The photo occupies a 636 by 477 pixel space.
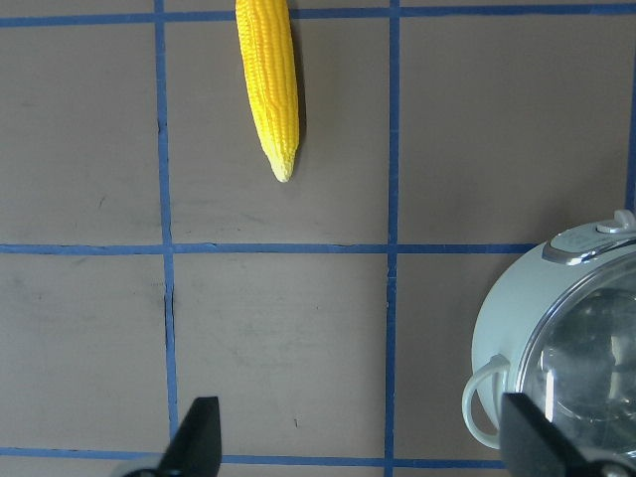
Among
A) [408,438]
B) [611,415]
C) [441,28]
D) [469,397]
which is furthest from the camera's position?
[408,438]

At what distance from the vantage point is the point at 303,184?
48.4 cm

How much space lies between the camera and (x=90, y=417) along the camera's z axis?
521 mm

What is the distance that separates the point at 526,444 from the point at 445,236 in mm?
367

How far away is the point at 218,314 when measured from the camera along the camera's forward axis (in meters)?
0.501

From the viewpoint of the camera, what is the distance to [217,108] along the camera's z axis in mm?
481

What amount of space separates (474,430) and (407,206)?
220mm

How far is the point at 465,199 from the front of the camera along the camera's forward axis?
47.6 centimetres

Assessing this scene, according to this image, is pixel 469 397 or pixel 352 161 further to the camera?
pixel 352 161

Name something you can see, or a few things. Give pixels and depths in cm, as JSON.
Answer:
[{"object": "corn", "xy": [269, 84], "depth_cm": 43.2}]

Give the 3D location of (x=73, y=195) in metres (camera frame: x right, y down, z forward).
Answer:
(-0.269, -0.046, 0.496)

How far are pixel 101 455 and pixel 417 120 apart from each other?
513mm

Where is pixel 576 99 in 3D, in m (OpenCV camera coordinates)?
(0.256, -0.138, 0.460)

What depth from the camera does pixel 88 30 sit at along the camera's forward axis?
1.564 ft

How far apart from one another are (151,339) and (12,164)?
242 millimetres

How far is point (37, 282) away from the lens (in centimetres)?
50.8

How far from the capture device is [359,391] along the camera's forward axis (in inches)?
19.76
